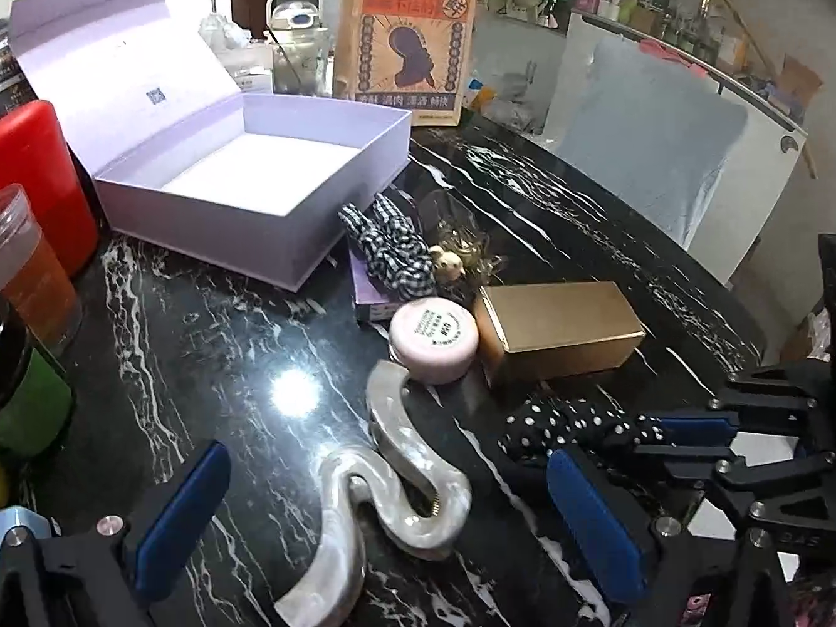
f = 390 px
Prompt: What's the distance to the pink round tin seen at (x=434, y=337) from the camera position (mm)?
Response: Around 203 mm.

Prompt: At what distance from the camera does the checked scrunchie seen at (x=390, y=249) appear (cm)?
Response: Looks like 22.0 cm.

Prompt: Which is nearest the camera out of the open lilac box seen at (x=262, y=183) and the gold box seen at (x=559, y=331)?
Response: The gold box, I think.

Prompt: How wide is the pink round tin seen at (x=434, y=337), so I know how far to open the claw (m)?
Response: It measures about 0.048 m.

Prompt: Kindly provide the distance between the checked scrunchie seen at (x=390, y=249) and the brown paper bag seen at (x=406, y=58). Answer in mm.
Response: About 318 mm.

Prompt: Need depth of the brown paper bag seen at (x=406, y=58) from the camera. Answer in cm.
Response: Estimated at 37.4 cm.

